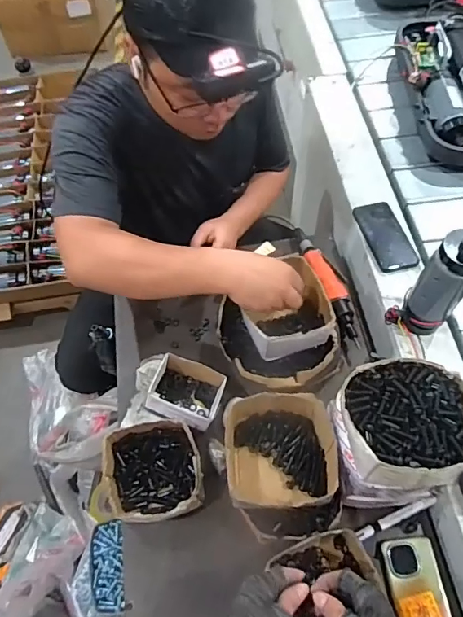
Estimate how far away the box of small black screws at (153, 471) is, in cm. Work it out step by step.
Opposite edges: (152, 422), (152, 522)
Actual size ~ 16.3 cm
Apparent size = 522 - 422 = 100 px
Focal length ~ 470 px
Depth = focal length * actual size / apparent size = 470 * 16.3 / 100 = 76.6 cm
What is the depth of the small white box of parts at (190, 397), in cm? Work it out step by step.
Opposite edges: (152, 380), (219, 406)
Actual size ~ 12.6 cm
Apparent size = sqrt((219 - 152)**2 + (406 - 380)**2) = 72 px
Depth = focal length * actual size / apparent size = 470 * 12.6 / 72 = 82.2 cm
